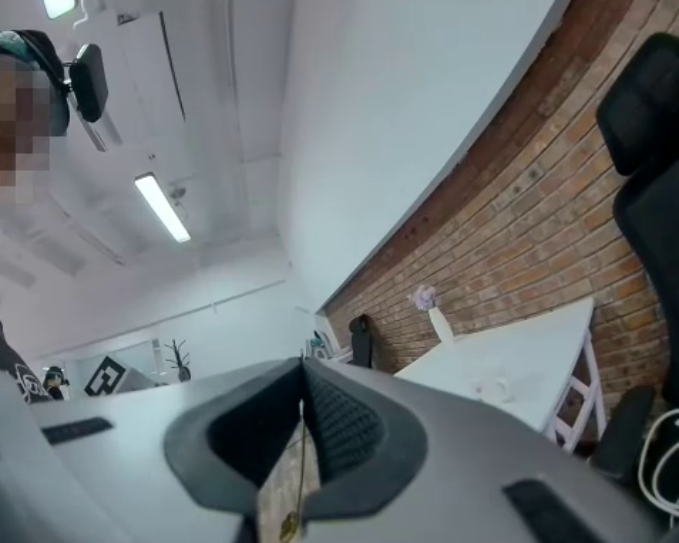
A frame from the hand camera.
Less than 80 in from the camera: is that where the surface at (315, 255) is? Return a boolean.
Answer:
false
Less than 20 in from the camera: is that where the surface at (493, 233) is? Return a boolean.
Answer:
false
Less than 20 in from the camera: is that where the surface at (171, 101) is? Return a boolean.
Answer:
false
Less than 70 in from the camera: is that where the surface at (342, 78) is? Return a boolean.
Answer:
true
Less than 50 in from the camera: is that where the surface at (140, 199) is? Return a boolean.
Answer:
false
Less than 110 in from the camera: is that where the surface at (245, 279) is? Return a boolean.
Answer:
false
